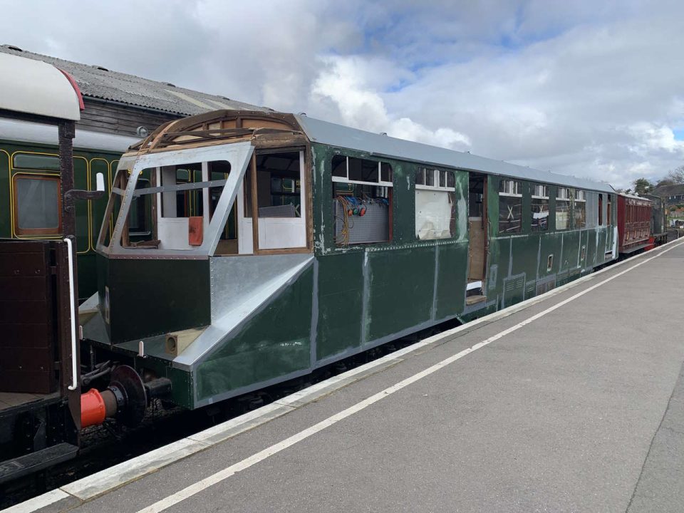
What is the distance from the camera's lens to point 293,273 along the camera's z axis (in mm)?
4754

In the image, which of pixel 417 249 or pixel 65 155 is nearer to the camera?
pixel 65 155

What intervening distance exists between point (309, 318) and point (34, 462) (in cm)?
248

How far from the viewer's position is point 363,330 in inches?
226

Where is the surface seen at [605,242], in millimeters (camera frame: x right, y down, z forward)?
(8252, -435, 16406)

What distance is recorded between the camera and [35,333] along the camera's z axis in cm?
329

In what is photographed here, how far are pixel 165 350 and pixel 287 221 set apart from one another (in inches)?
63.1

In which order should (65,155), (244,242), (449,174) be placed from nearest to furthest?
(65,155) < (244,242) < (449,174)

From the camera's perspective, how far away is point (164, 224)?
5.80 meters

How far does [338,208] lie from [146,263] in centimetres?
197

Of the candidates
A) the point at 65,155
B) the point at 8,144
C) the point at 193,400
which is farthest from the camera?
the point at 8,144

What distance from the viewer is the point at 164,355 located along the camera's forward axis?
14.3ft

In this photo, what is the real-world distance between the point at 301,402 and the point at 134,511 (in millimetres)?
1874

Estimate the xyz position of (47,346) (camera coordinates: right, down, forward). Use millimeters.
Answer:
(-1837, 562, 3264)

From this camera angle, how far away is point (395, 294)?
623 cm

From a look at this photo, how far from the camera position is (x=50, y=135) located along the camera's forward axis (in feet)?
20.4

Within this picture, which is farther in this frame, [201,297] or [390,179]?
[390,179]

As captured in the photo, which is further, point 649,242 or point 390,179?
point 649,242

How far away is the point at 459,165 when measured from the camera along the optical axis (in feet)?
24.7

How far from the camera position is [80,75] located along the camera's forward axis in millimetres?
13859

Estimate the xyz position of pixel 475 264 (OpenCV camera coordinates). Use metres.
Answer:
(2.24, 0.14, 8.77)

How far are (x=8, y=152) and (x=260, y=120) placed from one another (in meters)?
3.08

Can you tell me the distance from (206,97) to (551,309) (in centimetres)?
1407
